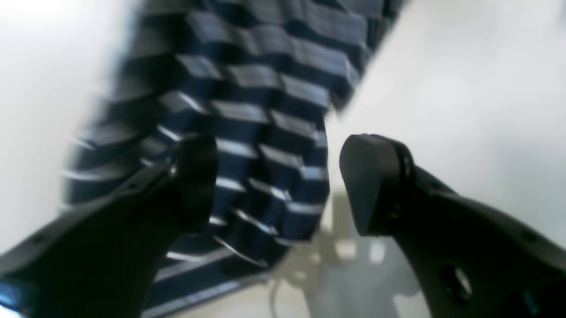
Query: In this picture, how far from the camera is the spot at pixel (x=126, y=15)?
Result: 0.187 metres
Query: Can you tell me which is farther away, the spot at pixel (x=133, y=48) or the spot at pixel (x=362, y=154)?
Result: the spot at pixel (x=133, y=48)
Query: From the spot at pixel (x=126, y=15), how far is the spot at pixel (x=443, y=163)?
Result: 0.260 metres
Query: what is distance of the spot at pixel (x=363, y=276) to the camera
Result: 0.180 metres
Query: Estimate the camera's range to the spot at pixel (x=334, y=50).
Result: 0.170 metres
